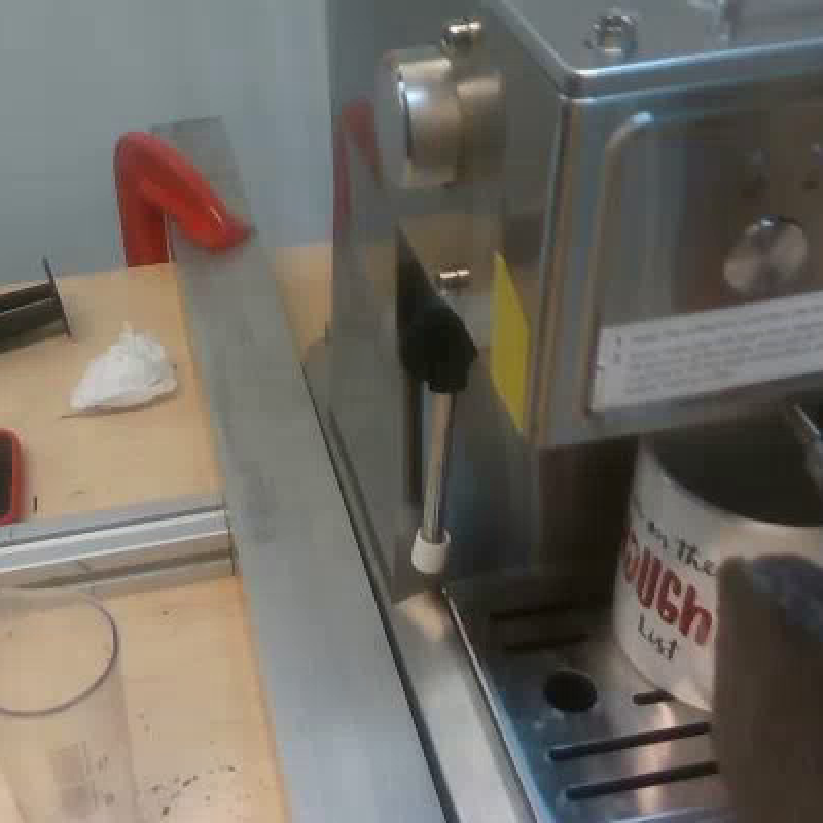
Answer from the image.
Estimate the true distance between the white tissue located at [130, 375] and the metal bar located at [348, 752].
28.0 centimeters

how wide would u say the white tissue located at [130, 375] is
4.7 centimeters

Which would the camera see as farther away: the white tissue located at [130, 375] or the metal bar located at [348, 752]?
The white tissue

